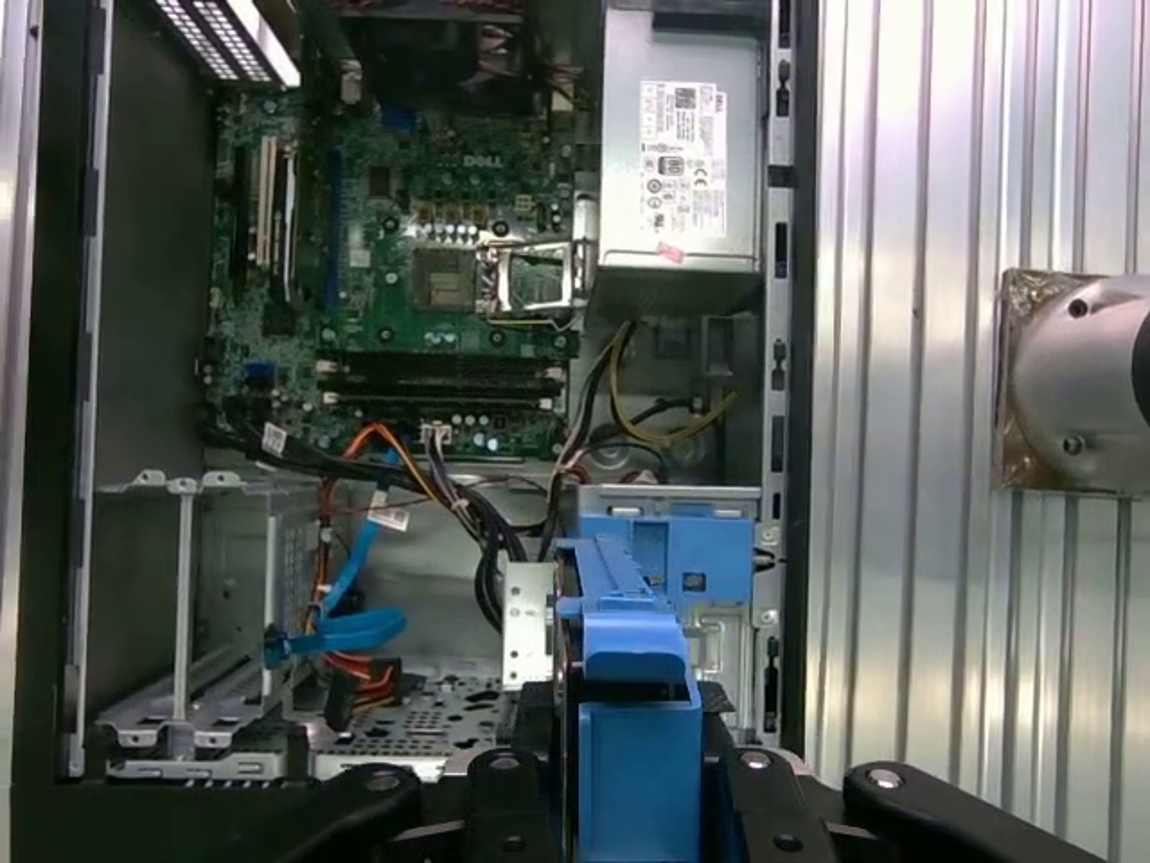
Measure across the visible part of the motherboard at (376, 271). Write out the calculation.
Real span: about 24.5 cm
Edge pixels: (214, 260), (574, 285)
Span in pixels = sqrt((574 - 214)^2 + (285 - 260)^2) = 361 px
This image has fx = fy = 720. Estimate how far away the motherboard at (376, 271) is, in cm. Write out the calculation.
Depth = focal length * real span / span in pixels = 720 * 24.5 / 361 = 48.9 cm
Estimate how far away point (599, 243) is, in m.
0.347
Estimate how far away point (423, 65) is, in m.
0.393
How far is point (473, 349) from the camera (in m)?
0.484
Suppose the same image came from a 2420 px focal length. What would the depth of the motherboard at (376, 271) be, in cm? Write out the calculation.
Depth = focal length * real span / span in pixels = 2420 * 24.5 / 361 = 164.2 cm
